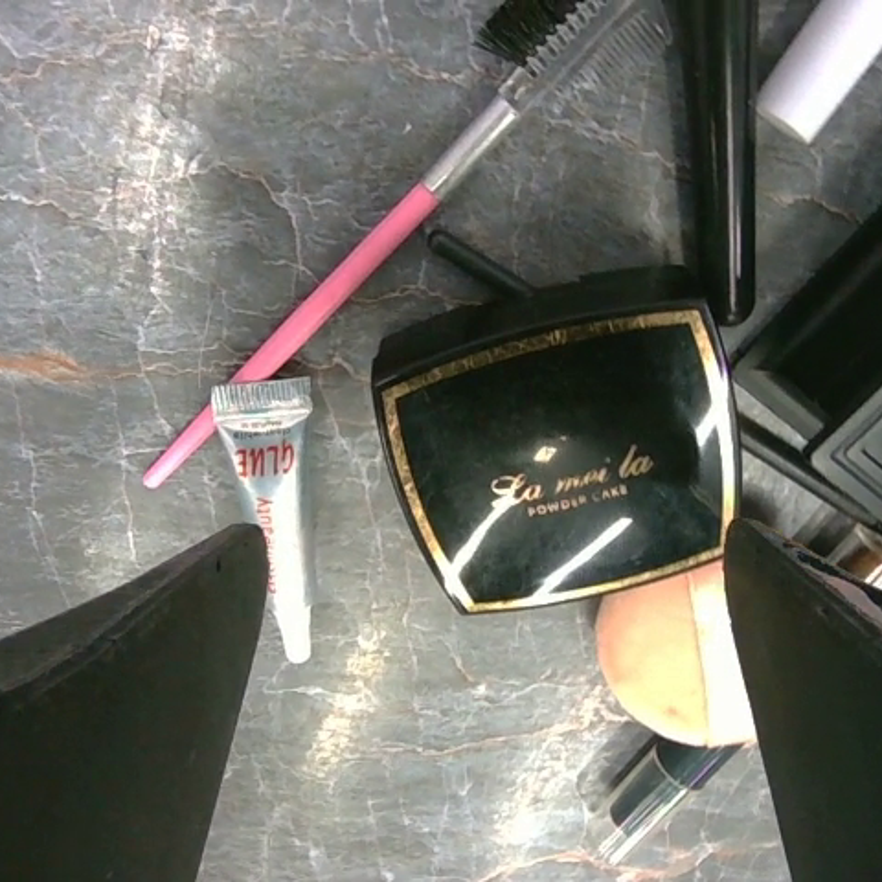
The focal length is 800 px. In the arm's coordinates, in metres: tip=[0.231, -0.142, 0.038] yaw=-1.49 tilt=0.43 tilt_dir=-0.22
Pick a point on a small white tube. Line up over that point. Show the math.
Small white tube: pixel (842, 54)
Spot straight below the gripper: (485, 518)
Gap right in the image ≈ 0.063 m
Gap up in the image ≈ 0.082 m
Image right, in the arm's axes = (cos(yaw), sin(yaw)) = (cos(-1.49), sin(-1.49)) = (0.081, -0.997)
Image up, in the arm's axes = (-sin(yaw), cos(yaw)) = (0.997, 0.081)
Move = gap right × image right + gap up × image up = 0.063 × (0.081, -0.997) + 0.082 × (0.997, 0.081) = (0.087, -0.056) m
Goal = tip + move = (0.231, -0.142) + (0.087, -0.056) = (0.318, -0.198) m
Distance to move = √(0.087² + (-0.056)²) = 0.103 m
Lined up before the move (within 0.02 m)? 0.103 ≥ 0.02, so no
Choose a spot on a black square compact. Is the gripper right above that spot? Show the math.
Black square compact: pixel (555, 412)
Spot straight below the gripper: (485, 518)
Gap right in the image ≈ 0.013 m
Gap up in the image ≈ 0.024 m
Image right, in the arm's axes = (cos(yaw), sin(yaw)) = (cos(-1.49), sin(-1.49)) = (0.081, -0.997)
Image up, in the arm's axes = (-sin(yaw), cos(yaw)) = (0.997, 0.081)
Move = gap right × image right + gap up × image up = 0.013 × (0.081, -0.997) + 0.024 × (0.997, 0.081) = (0.025, -0.011) m
Goal = tip + move = (0.231, -0.142) + (0.025, -0.011) = (0.256, -0.153) m
Distance to move = √(0.025² + (-0.011)²) = 0.027 m
Lined up (within 0.02 m)? 0.027 ≥ 0.02, so no
